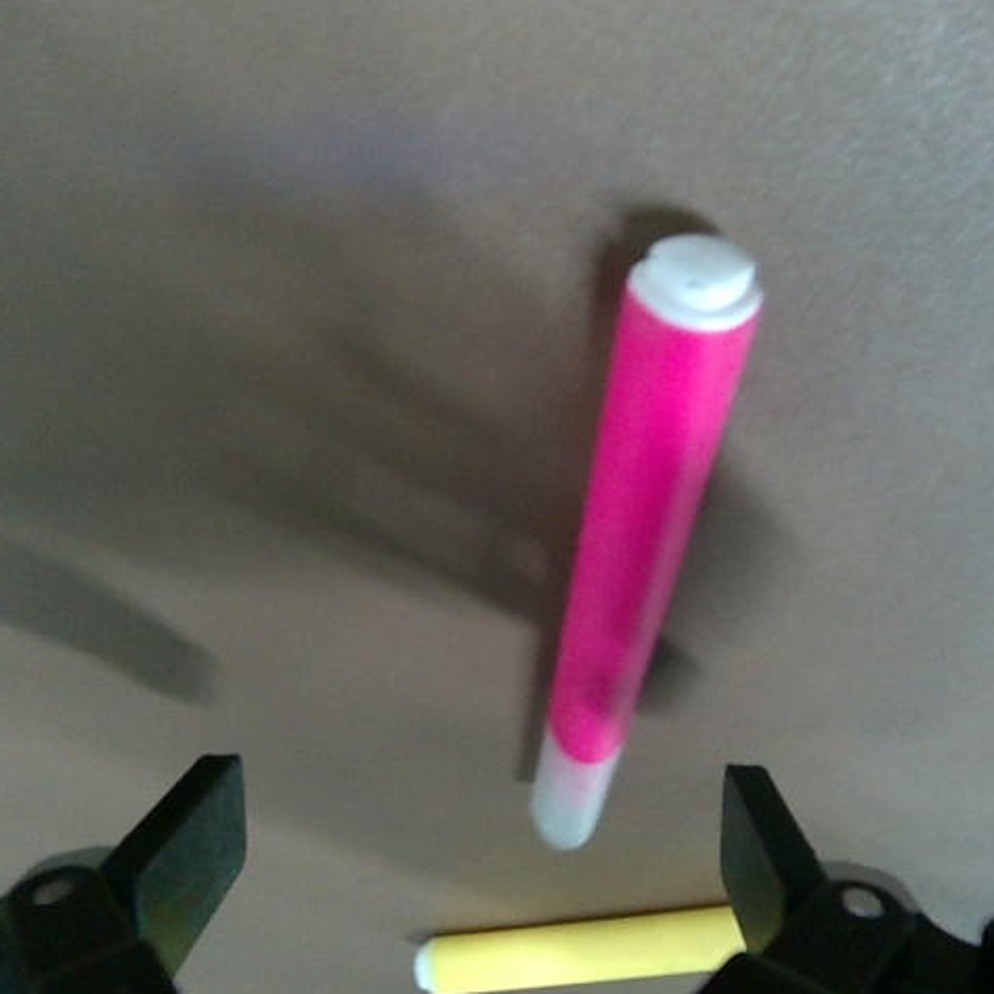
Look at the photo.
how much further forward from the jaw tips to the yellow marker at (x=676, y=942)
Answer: 5.3cm
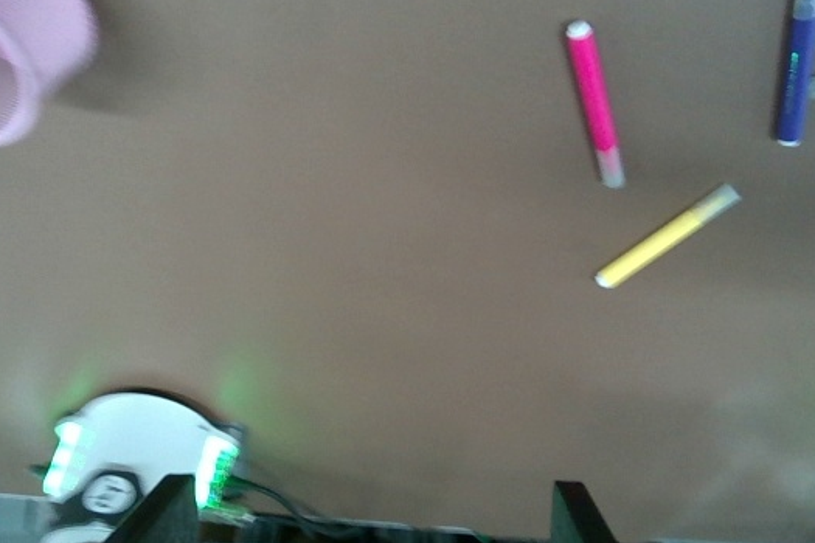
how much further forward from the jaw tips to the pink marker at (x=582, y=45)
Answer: 25.2cm
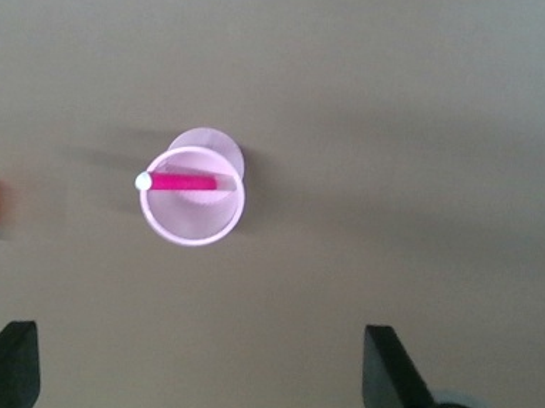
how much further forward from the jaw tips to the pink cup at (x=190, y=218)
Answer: 36.8cm
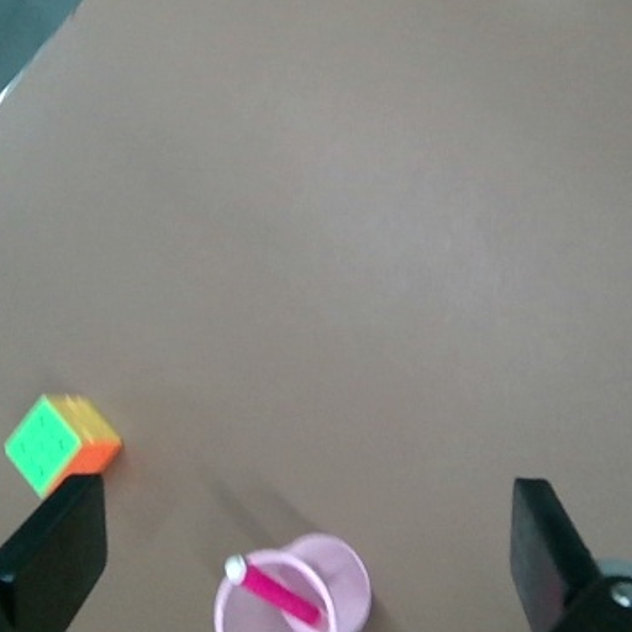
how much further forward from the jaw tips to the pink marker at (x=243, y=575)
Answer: 29.5cm
